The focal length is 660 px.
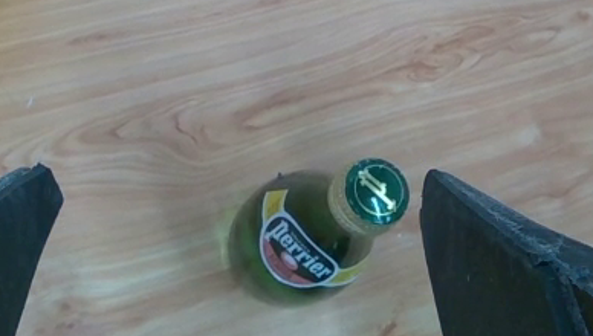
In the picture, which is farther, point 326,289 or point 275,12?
point 275,12

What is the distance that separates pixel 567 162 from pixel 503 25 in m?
0.11

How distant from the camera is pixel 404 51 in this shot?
1.572 ft

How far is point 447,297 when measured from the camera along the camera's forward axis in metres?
0.14

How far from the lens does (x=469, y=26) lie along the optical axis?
498 mm

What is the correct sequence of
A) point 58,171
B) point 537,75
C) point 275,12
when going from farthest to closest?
point 537,75, point 275,12, point 58,171

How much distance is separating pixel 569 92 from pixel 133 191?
1.064ft

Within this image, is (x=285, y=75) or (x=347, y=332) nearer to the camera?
(x=347, y=332)

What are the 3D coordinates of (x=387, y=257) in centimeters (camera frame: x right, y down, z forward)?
(5.7, 5.6, 43.8)

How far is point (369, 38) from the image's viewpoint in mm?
475

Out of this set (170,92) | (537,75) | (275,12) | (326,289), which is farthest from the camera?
(537,75)

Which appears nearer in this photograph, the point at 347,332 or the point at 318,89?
the point at 347,332

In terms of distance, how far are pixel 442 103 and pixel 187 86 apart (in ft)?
0.59

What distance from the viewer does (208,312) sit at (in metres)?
0.40

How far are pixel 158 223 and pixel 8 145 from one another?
0.345 ft

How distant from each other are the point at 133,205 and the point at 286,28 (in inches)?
6.44

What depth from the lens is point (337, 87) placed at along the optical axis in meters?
0.46

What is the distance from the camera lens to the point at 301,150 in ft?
1.45

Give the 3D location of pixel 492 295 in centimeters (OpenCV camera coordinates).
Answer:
(3.2, 2.1, 11.4)

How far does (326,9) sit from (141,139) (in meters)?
0.16

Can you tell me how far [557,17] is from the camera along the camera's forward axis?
0.52 m

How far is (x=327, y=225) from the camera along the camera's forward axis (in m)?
0.28

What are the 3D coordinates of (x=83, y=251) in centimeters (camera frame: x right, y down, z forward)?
(-12.8, 5.0, 39.3)
